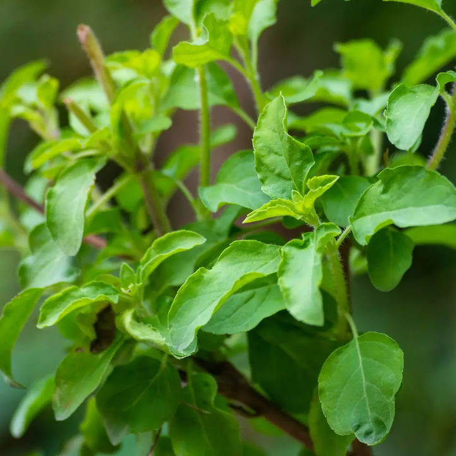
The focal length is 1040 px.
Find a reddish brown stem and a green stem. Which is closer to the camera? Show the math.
Reddish brown stem: at (31, 202), depth ≈ 33.6 cm
Green stem: at (204, 129), depth ≈ 29.8 cm
Compare the depths: 29.8 < 33.6
Closer: green stem
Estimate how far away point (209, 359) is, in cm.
28.7
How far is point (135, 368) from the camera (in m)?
0.270
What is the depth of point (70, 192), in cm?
27.6
